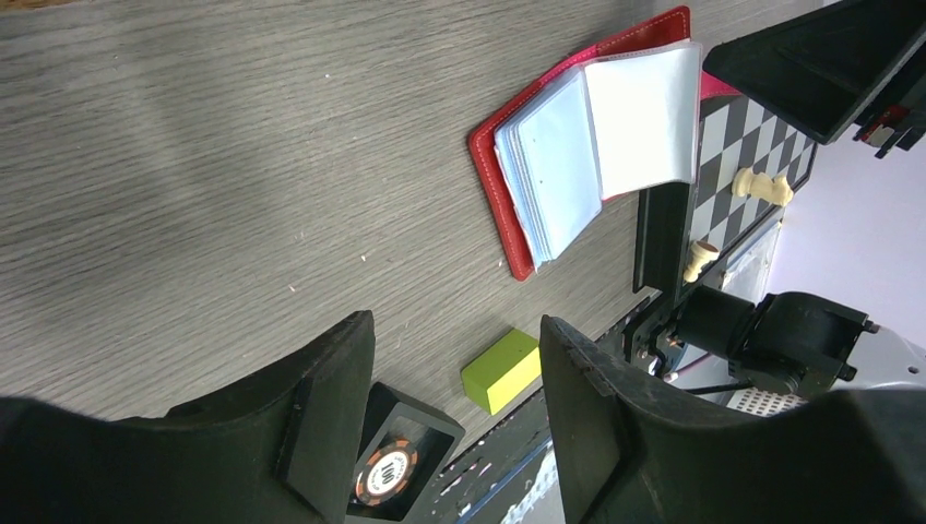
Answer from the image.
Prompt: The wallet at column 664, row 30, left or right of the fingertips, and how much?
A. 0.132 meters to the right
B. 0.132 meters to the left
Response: A

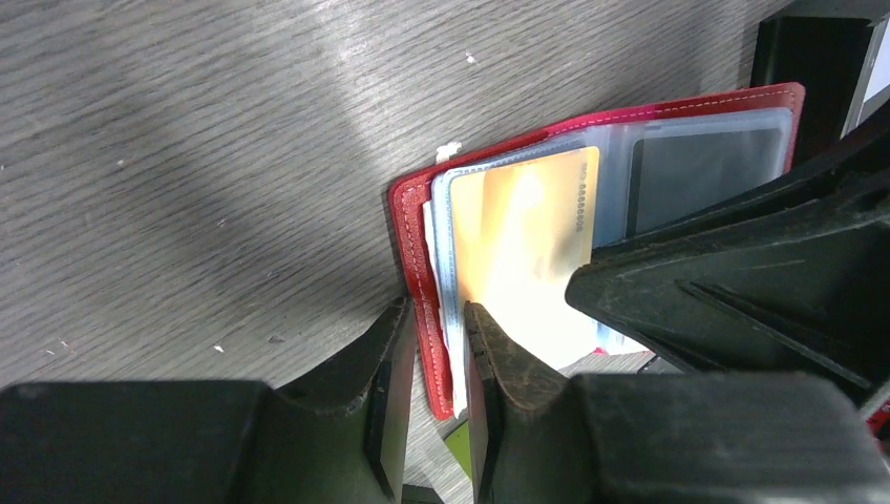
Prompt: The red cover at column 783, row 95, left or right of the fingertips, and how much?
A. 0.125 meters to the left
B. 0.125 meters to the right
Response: B

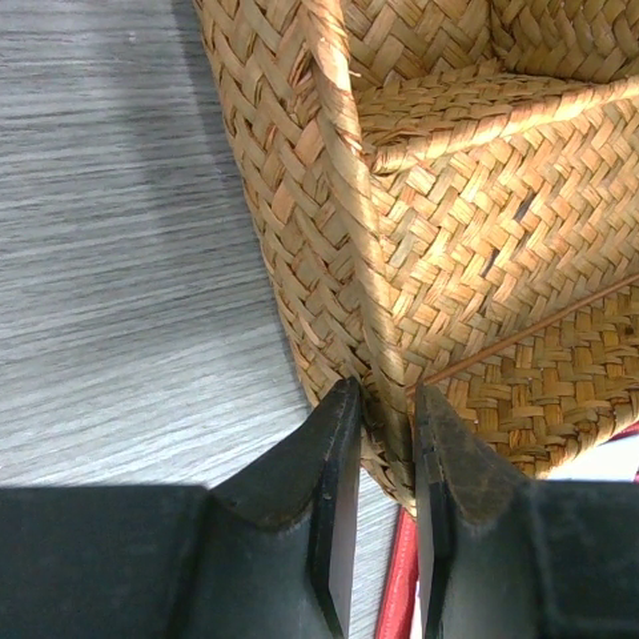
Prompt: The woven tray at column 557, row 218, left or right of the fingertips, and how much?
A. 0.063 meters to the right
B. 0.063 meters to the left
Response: A

